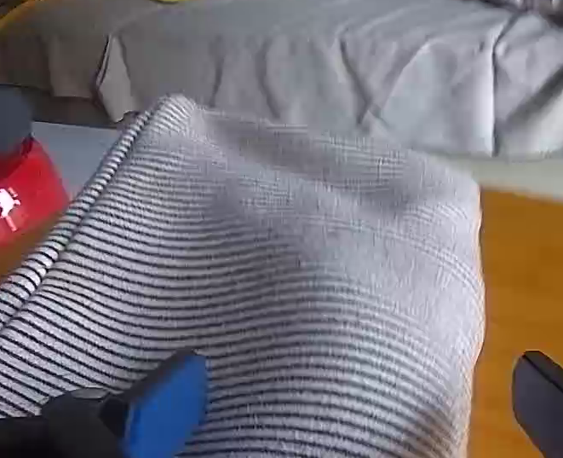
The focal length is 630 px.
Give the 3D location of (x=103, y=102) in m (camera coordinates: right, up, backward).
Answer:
(-0.431, 0.297, -1.459)

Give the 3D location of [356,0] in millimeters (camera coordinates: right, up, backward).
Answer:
(138, 439, -1158)

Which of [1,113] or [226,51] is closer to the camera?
[1,113]

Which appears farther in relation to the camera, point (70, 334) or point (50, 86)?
point (50, 86)

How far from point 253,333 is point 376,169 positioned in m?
0.10

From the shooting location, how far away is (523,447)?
0.651 feet

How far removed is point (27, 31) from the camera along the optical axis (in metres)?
1.66

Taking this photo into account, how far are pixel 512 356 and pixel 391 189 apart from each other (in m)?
0.08

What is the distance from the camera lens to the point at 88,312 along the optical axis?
0.619 ft

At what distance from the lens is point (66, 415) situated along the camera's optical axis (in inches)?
3.53

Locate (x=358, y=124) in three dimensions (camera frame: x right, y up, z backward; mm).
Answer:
(135, 186, -1111)

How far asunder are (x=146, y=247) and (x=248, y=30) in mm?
1071

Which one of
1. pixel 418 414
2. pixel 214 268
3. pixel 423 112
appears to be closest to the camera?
pixel 418 414

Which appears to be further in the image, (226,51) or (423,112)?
(226,51)

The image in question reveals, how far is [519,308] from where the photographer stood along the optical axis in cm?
26.2

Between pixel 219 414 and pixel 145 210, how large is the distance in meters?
0.10

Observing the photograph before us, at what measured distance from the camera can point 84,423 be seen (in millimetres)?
87

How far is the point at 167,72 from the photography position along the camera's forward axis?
4.465 feet

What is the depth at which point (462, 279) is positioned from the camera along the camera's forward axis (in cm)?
19.2

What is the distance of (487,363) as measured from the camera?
237 millimetres

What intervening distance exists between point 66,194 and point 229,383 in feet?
1.79

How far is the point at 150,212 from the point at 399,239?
90mm

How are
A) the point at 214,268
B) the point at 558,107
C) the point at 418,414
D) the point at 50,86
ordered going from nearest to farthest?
the point at 418,414 → the point at 214,268 → the point at 558,107 → the point at 50,86
